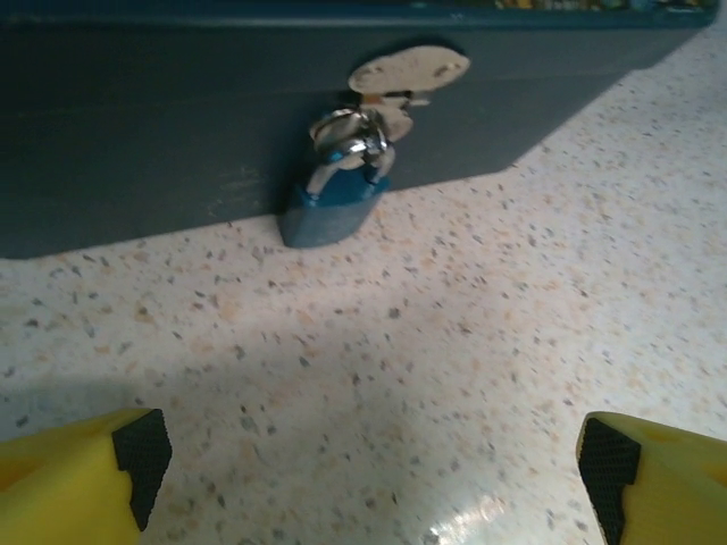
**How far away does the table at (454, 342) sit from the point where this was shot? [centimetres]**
13.7 cm

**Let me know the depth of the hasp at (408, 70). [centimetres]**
7.4 cm

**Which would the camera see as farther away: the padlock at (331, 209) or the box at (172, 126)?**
the padlock

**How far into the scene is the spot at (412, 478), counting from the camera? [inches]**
4.7 in

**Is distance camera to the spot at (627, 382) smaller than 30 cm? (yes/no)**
yes

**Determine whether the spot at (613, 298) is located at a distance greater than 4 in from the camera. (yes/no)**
yes

